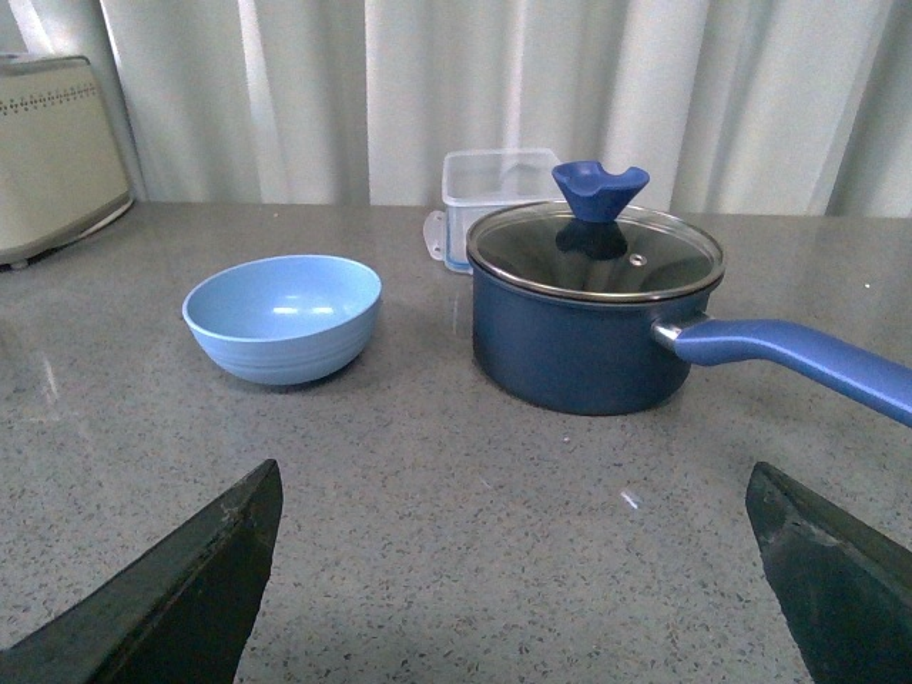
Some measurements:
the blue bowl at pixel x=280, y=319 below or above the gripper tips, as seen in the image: above
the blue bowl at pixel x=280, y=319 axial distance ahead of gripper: 12.7 inches
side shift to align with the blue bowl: left: 5.8 inches
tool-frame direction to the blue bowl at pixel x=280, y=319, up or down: down
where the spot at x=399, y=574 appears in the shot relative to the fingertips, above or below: below
